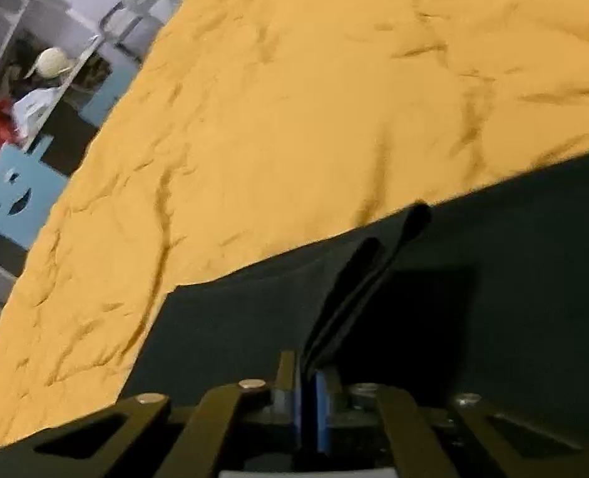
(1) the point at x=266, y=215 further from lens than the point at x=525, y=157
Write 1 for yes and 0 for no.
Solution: 1
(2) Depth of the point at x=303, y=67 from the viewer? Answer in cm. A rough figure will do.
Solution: 48
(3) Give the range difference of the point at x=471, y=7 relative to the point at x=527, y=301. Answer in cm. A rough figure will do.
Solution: 15
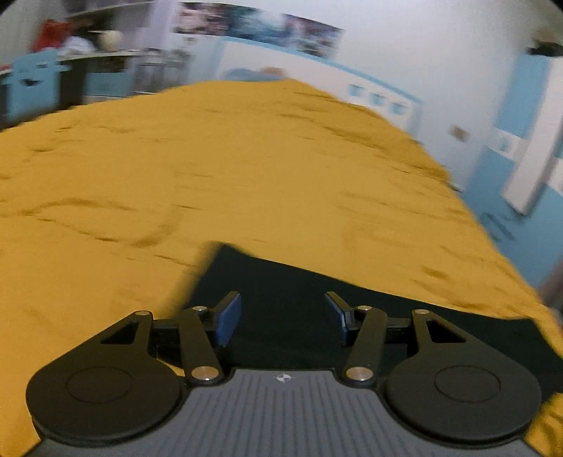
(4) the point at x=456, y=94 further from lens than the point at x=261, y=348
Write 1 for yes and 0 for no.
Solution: 1
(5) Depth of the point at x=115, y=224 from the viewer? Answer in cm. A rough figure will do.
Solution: 30
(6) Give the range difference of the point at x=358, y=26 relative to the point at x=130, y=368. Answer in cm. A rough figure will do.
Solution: 138
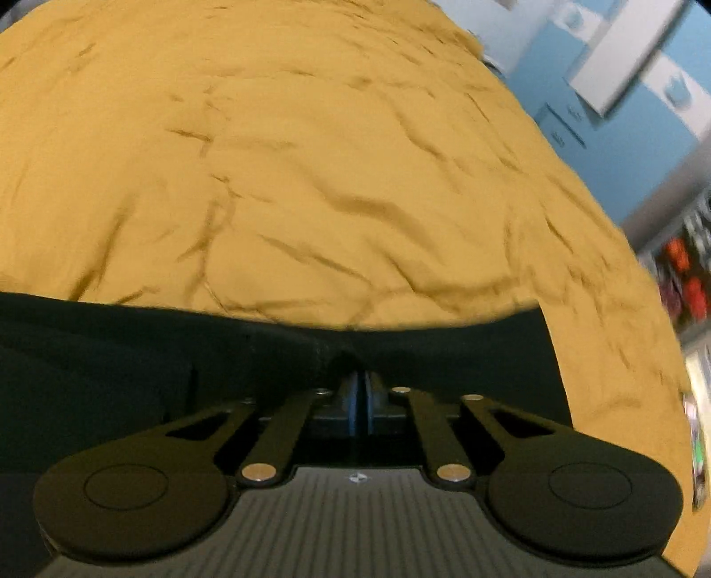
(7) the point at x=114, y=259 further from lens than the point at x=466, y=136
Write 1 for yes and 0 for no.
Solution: 0
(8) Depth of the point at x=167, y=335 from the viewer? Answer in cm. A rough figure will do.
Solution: 12
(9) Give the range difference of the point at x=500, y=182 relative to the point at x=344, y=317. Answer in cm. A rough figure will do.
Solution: 14
